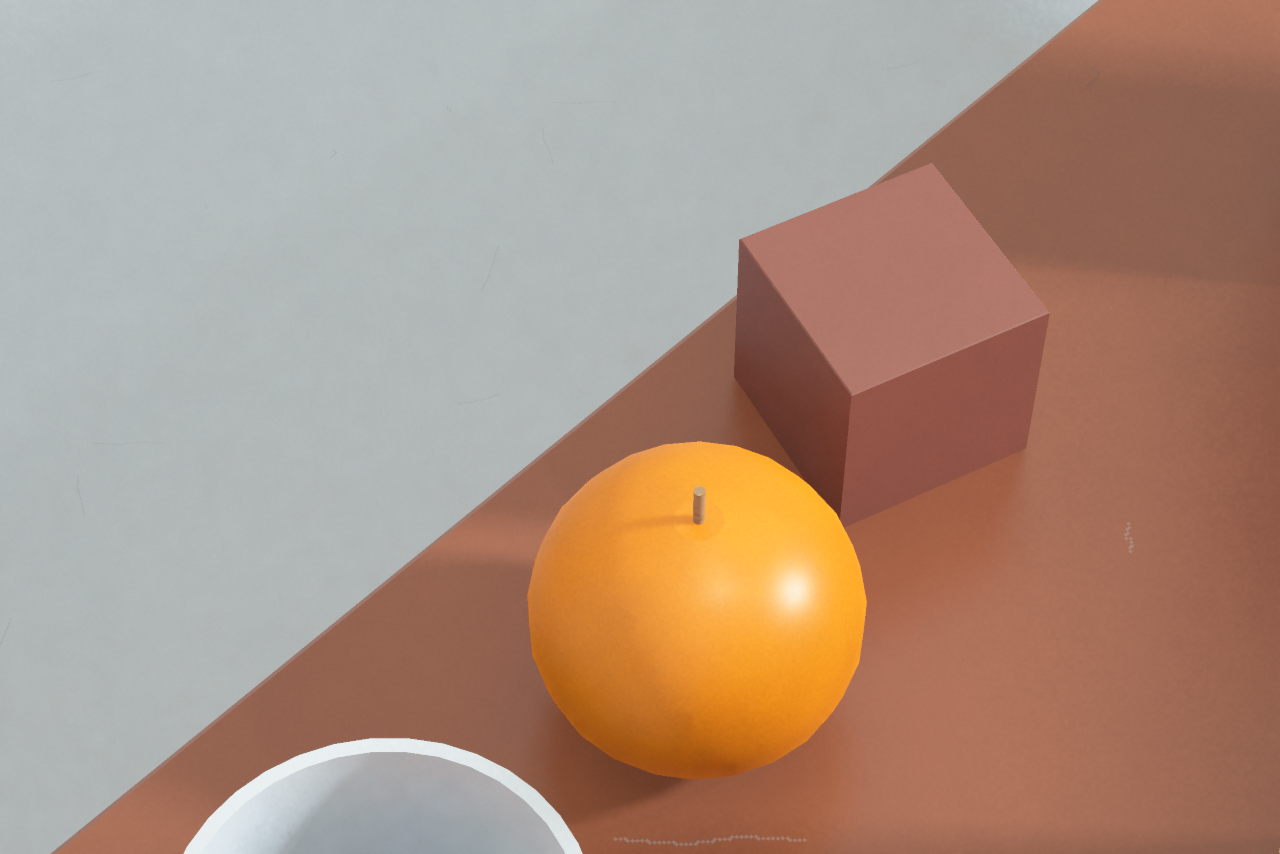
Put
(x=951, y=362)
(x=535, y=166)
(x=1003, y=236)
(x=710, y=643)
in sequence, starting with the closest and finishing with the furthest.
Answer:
(x=710, y=643) < (x=951, y=362) < (x=1003, y=236) < (x=535, y=166)

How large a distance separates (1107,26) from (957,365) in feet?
0.56

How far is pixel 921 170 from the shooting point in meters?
0.68

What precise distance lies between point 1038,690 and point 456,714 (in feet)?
0.43

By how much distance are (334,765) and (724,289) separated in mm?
1129

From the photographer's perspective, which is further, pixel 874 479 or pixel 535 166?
pixel 535 166

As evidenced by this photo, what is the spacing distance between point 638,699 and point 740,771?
33 millimetres

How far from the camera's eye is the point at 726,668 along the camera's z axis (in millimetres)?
587

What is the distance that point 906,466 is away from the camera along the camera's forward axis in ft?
2.19

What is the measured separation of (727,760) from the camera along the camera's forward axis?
60.3 centimetres

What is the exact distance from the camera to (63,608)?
5.013 ft

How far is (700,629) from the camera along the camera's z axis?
586 mm

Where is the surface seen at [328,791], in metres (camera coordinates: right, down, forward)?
(-0.060, 0.070, 0.553)

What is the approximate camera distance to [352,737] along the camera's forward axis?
2.106 ft

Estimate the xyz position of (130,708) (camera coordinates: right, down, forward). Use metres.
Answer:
(-0.264, 0.146, 1.490)

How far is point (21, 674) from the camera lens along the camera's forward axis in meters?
1.50

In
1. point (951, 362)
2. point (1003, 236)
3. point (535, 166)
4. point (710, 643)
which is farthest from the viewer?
point (535, 166)

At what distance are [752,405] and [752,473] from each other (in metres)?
0.09

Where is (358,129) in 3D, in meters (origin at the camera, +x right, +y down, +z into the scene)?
(-0.170, -0.180, 1.738)

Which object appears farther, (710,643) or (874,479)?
(874,479)

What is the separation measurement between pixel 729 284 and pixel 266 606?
335 mm

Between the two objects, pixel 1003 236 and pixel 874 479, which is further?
pixel 1003 236

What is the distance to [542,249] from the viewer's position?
66.14 inches
